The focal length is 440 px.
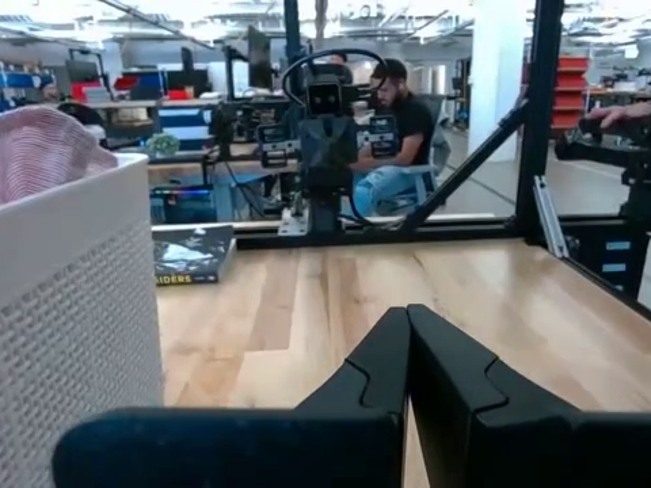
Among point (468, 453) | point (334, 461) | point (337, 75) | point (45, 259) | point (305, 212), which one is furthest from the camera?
point (305, 212)

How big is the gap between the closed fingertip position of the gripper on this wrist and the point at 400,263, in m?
0.581

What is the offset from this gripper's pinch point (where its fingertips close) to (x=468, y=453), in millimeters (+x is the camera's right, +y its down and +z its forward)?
(0, 10, -47)

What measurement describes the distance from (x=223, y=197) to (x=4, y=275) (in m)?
2.341

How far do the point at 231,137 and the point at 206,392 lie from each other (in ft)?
6.848

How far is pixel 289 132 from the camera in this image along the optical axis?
0.616 meters

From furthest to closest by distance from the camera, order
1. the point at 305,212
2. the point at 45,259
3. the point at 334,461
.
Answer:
the point at 305,212 > the point at 45,259 > the point at 334,461

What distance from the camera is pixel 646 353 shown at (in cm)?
40.8

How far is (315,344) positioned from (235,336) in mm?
93

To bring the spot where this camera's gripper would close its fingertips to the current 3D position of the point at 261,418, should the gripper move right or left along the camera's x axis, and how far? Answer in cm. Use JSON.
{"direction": "left", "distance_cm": 2.6}

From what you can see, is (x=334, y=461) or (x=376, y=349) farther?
(x=376, y=349)

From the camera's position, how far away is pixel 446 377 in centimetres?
7.0

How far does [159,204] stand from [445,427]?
273.7 cm

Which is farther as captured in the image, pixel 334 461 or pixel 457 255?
pixel 457 255

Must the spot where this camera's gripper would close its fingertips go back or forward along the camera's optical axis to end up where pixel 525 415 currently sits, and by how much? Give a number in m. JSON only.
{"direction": "back", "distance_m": 0.055}

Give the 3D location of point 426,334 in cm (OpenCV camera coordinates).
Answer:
(2.0, 1.8, 8.5)

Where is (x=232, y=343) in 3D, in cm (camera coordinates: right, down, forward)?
(-9.8, 10.7, 48.3)

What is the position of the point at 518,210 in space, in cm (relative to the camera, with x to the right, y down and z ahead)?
(34.9, -6.0, 76.2)

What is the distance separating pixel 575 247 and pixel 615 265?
9.3 cm

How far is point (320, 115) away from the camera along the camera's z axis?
23.10 inches

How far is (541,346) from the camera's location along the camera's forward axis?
434 mm

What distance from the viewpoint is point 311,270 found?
67.5 centimetres

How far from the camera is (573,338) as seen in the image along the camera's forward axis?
0.444m

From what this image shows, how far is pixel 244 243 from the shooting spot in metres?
0.778

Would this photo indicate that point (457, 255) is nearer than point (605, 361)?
No

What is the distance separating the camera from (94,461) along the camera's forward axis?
3.8 cm

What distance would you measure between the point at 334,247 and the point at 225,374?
0.374 meters
